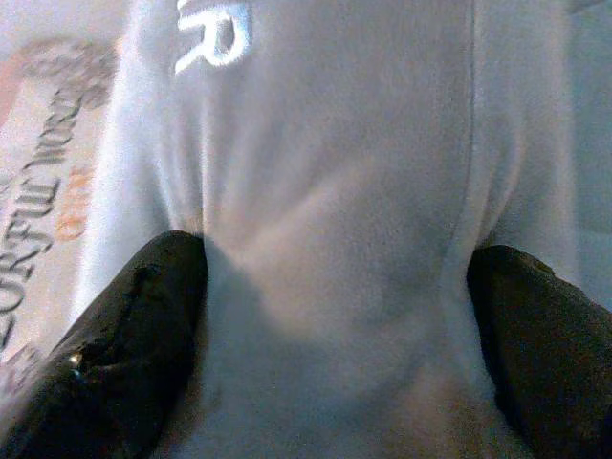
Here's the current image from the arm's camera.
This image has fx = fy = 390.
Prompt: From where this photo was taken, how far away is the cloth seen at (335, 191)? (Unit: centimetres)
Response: From where the picture was taken, the cloth seen at (335, 191) is about 8.0cm away.

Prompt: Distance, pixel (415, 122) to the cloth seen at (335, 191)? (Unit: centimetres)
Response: Pixel (415, 122) and the cloth seen at (335, 191) are 2.2cm apart.

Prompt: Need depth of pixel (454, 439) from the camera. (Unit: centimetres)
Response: The image puts pixel (454, 439) at a depth of 7.5cm.

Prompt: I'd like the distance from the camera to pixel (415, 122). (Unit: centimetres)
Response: The z-distance from the camera to pixel (415, 122) is 8.0cm.

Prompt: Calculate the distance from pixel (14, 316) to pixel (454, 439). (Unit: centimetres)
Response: In the real scene, pixel (14, 316) and pixel (454, 439) are separated by 61.8cm, point to point.

